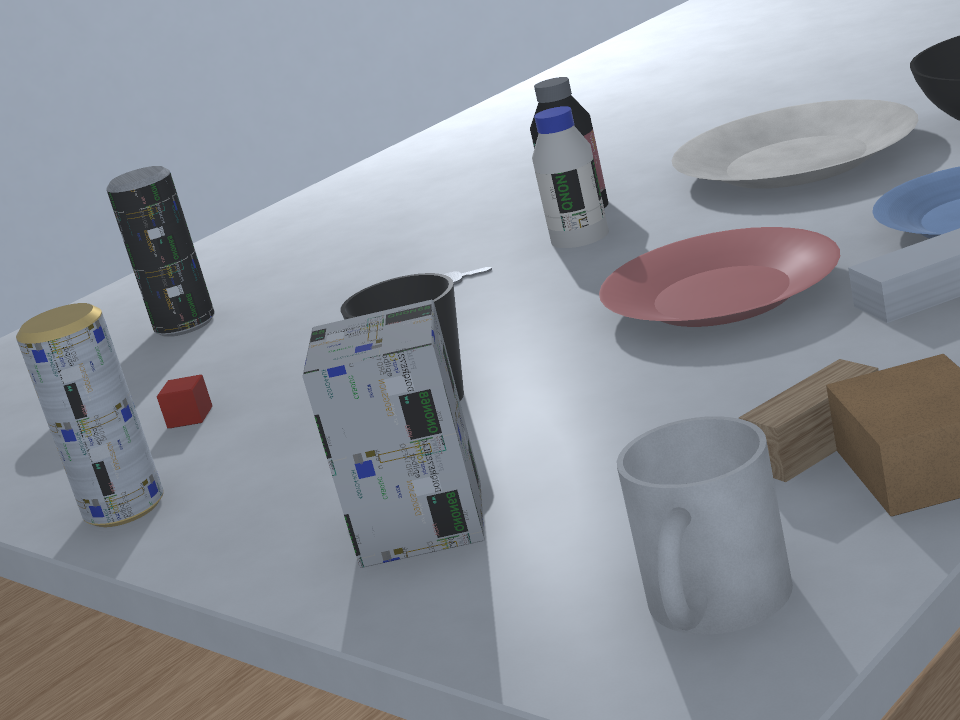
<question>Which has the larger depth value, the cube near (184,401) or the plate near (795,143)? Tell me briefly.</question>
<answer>The plate is further away.</answer>
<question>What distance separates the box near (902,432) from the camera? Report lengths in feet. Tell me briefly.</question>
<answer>Approximately 2.5 feet.</answer>
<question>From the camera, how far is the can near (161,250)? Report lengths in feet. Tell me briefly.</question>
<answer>It's 4.2 feet away.</answer>
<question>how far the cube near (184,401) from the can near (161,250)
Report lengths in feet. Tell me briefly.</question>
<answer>Best guess: 0.7 feet.</answer>
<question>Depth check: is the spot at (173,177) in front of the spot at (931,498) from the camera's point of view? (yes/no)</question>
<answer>no</answer>
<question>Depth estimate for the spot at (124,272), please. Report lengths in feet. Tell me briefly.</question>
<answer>Looks like 14.7 feet.</answer>
